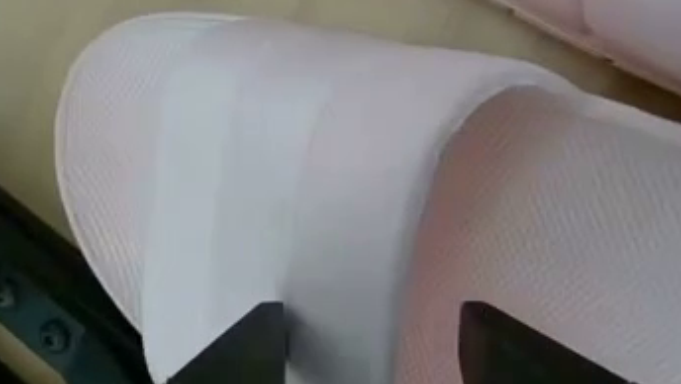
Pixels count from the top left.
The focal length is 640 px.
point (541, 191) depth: 0.13 metres.
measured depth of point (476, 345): 0.10 metres.
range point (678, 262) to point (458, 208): 0.04 metres.
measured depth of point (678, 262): 0.12 metres.
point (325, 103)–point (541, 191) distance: 0.05 metres.
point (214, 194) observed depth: 0.12 metres.
